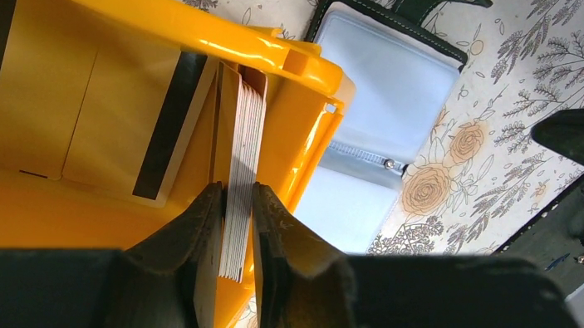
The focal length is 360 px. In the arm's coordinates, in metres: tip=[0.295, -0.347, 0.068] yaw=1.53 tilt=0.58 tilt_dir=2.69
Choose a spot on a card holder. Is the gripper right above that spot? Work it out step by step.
Card holder: at (402, 65)
Spot straight below the gripper: (238, 192)
Gap right in the image ≈ 0.104 m
Gap up in the image ≈ 0.044 m
Image right, in the arm's axes = (cos(yaw), sin(yaw)) = (cos(1.53), sin(1.53)) = (0.041, 0.999)
Image up, in the arm's axes = (-sin(yaw), cos(yaw)) = (-0.999, 0.041)
Move = gap right · image right + gap up · image up = 0.104 · (0.041, 0.999) + 0.044 · (-0.999, 0.041) = (-0.040, 0.106) m
Goal = tip + move = (0.295, -0.347) + (-0.040, 0.106) = (0.255, -0.241) m
Length of the move = √((-0.040)² + 0.106²) = 0.113 m
Lined up (within 0.02 m)? 0.113 ≥ 0.02, so no
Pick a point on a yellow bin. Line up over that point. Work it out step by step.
Yellow bin: at (26, 187)
Spot straight below the gripper: (238, 192)
Gap right in the image ≈ -0.096 m
Gap up in the image ≈ -0.010 m
Image right, in the arm's axes = (cos(yaw), sin(yaw)) = (cos(1.53), sin(1.53)) = (0.041, 0.999)
Image up, in the arm's axes = (-sin(yaw), cos(yaw)) = (-0.999, 0.041)
Move = gap right · image right + gap up · image up = -0.096 · (0.041, 0.999) + (-0.010) · (-0.999, 0.041) = (0.006, -0.096) m
Goal = tip + move = (0.295, -0.347) + (0.006, -0.096) = (0.301, -0.443) m
Length of the move = √(0.006² + (-0.096)²) = 0.096 m
Lined up already (within 0.02 m)? 0.096 ≥ 0.02, so no
